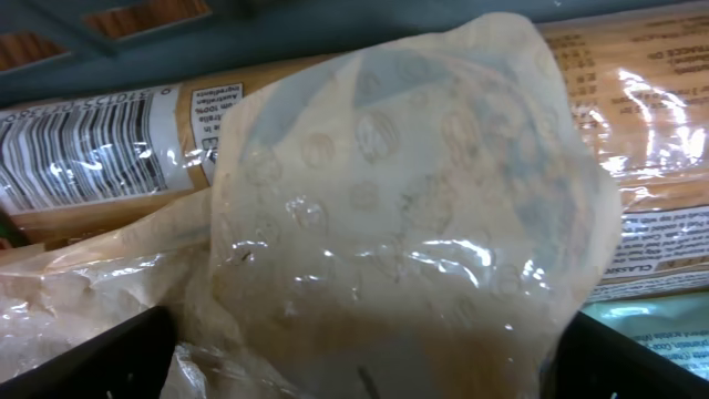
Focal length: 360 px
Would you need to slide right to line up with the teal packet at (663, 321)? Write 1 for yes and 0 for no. 1
